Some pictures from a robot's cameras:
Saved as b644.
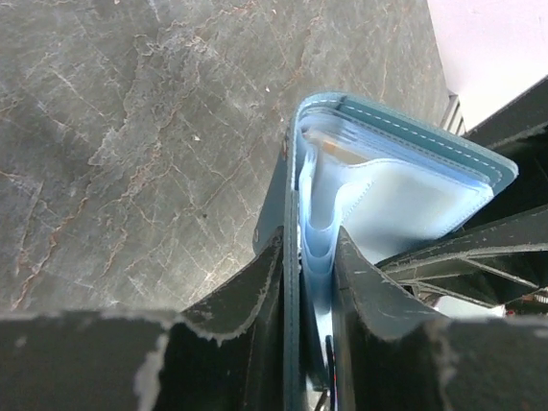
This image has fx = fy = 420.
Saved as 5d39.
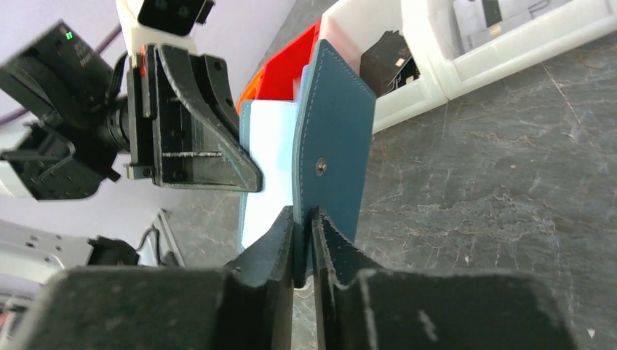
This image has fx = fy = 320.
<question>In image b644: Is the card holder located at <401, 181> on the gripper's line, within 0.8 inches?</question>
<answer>No.</answer>
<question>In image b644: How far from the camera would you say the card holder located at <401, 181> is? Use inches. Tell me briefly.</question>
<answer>Somewhere near 5.1 inches.</answer>
